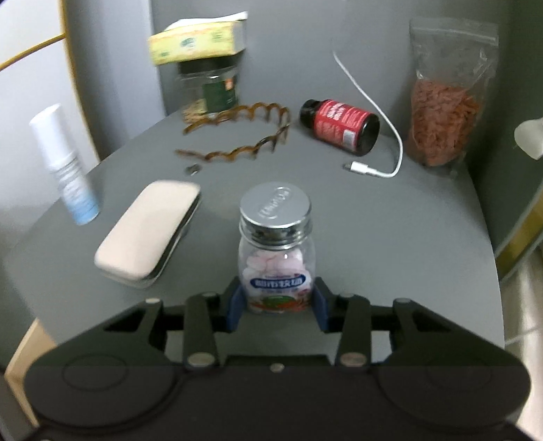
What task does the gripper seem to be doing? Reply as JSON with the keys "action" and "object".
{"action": "grasping", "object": "small clear jar with a silver lid"}
Compare the depth of the candy jar at (x=275, y=252) and the surface at (x=107, y=271). Which is farther? Answer in a sentence.
Comparing how far the candy jar at (x=275, y=252) and the surface at (x=107, y=271) are from the camera, the farther is the surface at (x=107, y=271).
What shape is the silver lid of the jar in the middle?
Round, like a short cylinder
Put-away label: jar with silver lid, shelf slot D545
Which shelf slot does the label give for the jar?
Slot D545
Estimate the distance from the camera to the counter at (x=394, y=232). A rough figure will do. Answer in a sentence.
The counter at (x=394, y=232) has a depth from the camera of 21cm.
What's the depth of the spot at (x=196, y=42) in this frame? A rough figure will do. Answer in a sentence.
From the lens, the spot at (x=196, y=42) is about 28cm away.
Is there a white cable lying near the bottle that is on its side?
Yes, a white cable lies next to it.
